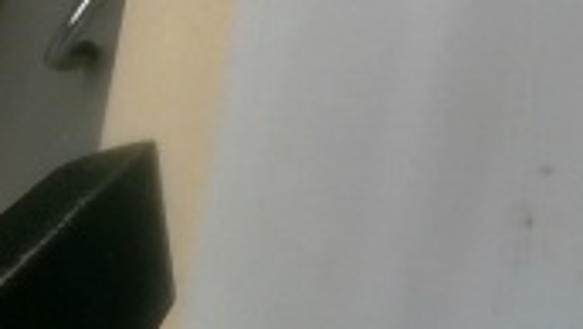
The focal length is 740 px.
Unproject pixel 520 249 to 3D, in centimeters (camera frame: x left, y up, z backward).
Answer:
(-13.2, -4.9, -41.2)

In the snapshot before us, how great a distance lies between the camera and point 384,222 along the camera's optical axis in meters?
0.44

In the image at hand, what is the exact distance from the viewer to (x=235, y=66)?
1.605ft

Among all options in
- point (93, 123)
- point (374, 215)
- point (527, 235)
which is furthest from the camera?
point (93, 123)

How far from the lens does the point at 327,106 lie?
464 mm

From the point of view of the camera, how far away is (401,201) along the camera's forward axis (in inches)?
17.36

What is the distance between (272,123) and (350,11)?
8.6 cm

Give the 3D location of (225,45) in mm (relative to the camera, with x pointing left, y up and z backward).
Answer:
(41, 78, -494)

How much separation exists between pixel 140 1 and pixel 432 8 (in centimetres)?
21.9

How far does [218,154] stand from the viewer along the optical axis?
489mm

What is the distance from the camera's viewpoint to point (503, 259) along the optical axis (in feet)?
1.36

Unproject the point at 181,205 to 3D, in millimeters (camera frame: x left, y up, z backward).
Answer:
(72, -27, -514)

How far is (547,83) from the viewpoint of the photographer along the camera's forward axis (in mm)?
414

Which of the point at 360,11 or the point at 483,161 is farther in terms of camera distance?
the point at 360,11

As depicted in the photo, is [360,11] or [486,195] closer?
[486,195]

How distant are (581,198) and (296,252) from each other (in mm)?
176

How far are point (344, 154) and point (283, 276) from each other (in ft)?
0.28

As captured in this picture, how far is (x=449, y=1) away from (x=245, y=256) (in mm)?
203

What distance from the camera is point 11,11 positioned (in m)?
1.38

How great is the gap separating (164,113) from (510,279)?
264mm

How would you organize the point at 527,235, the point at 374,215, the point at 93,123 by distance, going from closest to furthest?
the point at 527,235, the point at 374,215, the point at 93,123

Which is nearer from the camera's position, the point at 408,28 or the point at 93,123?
the point at 408,28

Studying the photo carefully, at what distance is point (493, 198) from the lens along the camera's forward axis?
421 millimetres
